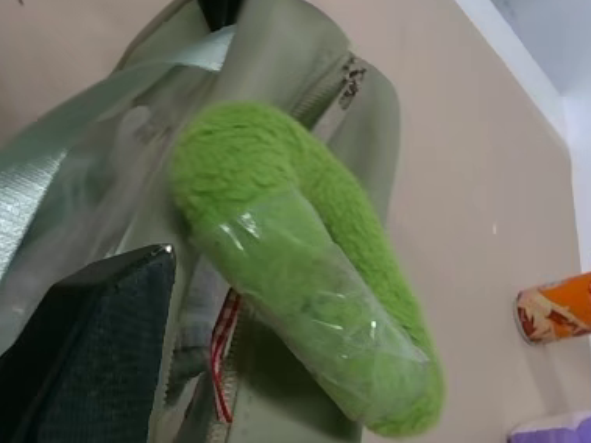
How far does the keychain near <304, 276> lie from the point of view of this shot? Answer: approximately 4 in
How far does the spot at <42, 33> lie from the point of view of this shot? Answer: approximately 12 in
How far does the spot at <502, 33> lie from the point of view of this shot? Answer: approximately 32 in
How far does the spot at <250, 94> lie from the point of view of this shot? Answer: approximately 6 in
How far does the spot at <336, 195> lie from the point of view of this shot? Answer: approximately 5 in
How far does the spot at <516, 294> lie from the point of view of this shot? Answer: approximately 23 in
